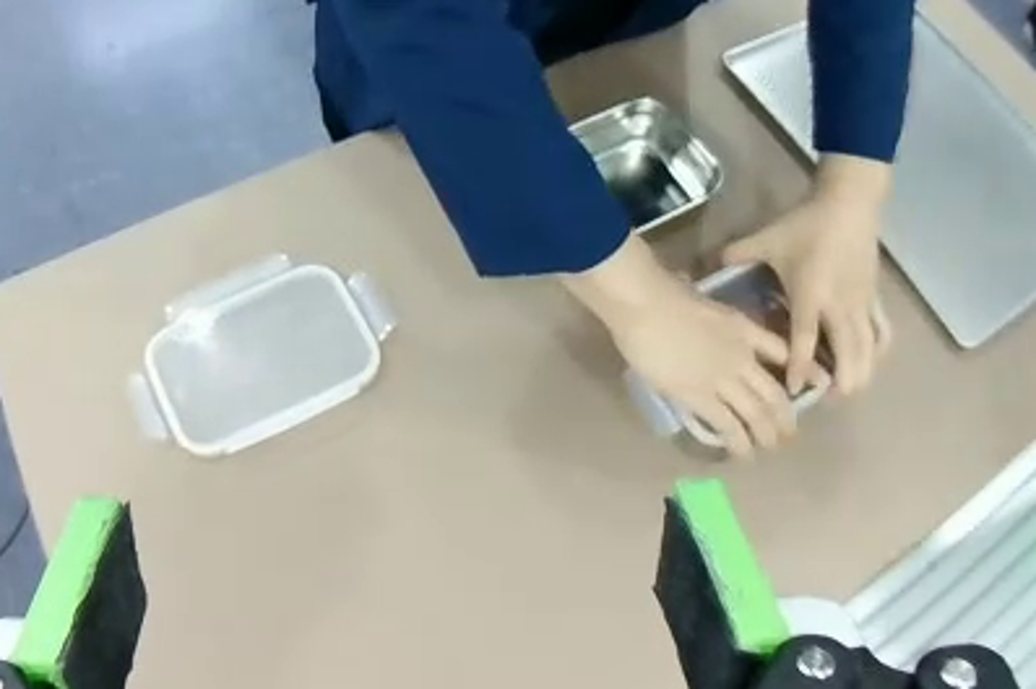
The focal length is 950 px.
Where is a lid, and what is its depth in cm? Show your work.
Pixel: (259, 357)
Endpoints: (140, 403), (379, 299)
Size in the image = sqrt((379 - 140)^2 + (403 - 299)^2) = 261 px
Actual size ≈ 22.5 cm
Depth = focal length * actual size / size in the image = 950 * 22.5 / 261 = 81.9 cm
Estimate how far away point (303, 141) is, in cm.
206.1
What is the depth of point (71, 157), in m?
2.067
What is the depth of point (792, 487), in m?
0.719
